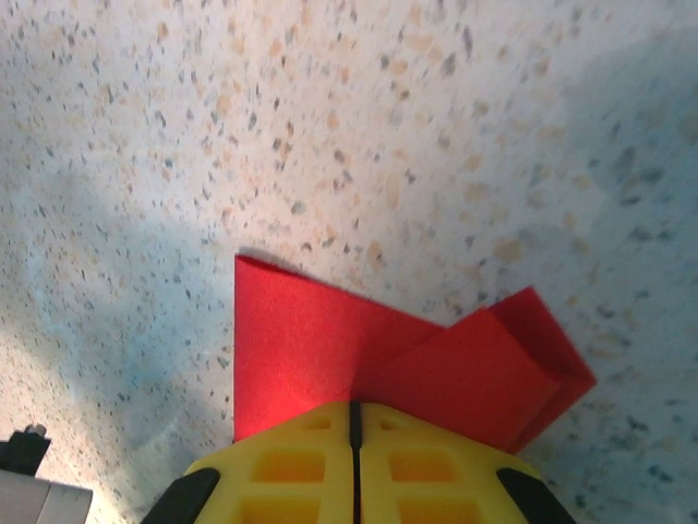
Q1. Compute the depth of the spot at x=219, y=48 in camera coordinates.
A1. Somewhere near 88 millimetres.

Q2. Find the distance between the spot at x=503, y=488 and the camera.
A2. Looks like 58 millimetres.

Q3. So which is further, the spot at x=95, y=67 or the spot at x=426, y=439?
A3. The spot at x=95, y=67, by depth.

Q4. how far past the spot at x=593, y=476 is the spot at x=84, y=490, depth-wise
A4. The gap is 26 millimetres.

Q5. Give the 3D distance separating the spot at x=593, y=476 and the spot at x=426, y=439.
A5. About 28 millimetres apart.

